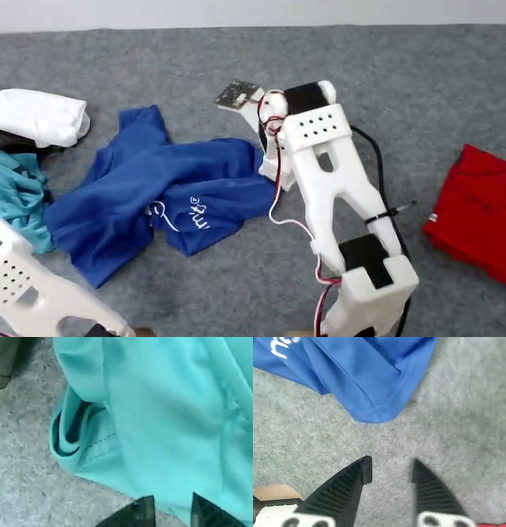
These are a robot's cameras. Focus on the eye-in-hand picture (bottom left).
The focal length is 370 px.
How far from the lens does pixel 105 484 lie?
165 millimetres

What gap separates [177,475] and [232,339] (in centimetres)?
5.3

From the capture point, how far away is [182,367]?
117 mm

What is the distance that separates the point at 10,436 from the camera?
0.18 metres

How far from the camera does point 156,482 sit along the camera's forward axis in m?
0.14

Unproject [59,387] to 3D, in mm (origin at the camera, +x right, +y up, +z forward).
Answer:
(-29, 20, 168)

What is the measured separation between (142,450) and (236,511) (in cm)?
4.2

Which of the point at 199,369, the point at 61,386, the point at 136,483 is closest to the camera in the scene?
the point at 199,369

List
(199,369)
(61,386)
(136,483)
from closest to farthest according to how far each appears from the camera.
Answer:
(199,369) → (136,483) → (61,386)

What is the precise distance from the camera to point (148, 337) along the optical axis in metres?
0.11

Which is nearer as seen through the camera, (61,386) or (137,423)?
(137,423)

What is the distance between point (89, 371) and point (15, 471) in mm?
70

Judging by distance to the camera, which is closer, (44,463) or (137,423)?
(137,423)

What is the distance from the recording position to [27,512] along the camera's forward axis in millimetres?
188

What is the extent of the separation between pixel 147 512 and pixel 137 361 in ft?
0.16

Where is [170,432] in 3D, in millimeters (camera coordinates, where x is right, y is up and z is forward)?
(16, 0, 131)

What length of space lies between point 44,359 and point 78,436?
0.139ft

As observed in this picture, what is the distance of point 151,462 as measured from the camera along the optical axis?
138 millimetres

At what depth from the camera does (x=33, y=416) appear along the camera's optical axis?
0.572 ft

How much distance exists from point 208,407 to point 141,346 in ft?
0.10

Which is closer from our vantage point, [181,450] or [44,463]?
[181,450]

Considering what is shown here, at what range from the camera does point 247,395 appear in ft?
0.36

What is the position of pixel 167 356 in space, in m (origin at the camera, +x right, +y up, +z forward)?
(0.013, 0.023, 0.114)
